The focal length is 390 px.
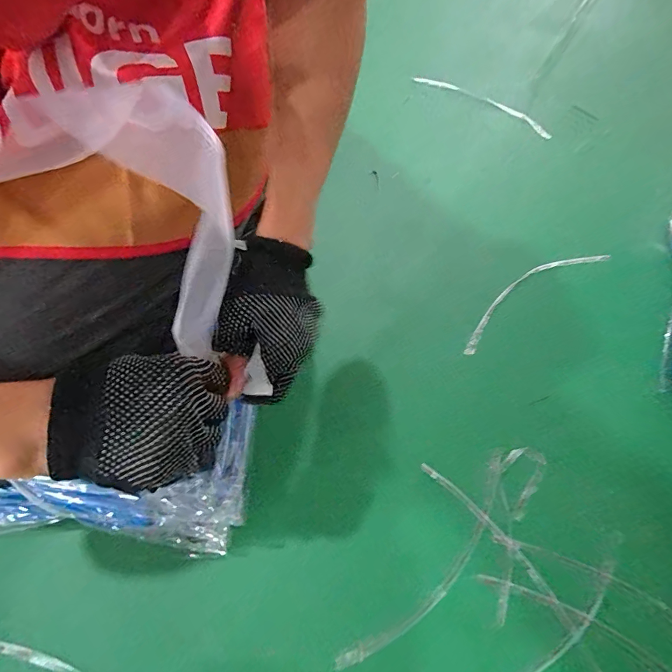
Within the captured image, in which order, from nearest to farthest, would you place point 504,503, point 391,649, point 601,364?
point 391,649
point 504,503
point 601,364

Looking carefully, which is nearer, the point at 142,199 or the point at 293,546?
the point at 142,199

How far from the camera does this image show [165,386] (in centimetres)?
24.7

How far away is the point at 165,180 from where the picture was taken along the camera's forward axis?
26.1cm

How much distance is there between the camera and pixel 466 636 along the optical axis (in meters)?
0.387

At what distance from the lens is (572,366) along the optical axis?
1.892 feet

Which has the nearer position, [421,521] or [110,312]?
[110,312]

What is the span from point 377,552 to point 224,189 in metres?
0.392

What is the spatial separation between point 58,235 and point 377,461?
377mm

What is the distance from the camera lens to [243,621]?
0.402 m

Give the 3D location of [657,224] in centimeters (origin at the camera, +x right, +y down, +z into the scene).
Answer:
(51.0, -17.6, 62.6)

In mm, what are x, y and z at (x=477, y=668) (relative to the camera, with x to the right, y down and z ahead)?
(135, 316, 374)

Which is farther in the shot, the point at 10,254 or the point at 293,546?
the point at 293,546

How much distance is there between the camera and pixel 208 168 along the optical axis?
249 mm

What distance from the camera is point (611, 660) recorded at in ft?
1.248

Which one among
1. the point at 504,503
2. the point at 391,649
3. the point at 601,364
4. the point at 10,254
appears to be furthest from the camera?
the point at 601,364

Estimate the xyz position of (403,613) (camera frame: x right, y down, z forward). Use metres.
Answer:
(0.068, 0.280, 0.398)

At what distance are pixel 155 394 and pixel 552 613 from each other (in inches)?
17.14

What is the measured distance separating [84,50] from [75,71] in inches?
0.51

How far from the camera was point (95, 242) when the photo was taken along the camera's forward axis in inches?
10.03

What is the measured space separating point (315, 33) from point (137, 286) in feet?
0.697

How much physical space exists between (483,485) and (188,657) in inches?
13.82

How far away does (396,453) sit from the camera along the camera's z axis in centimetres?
46.7
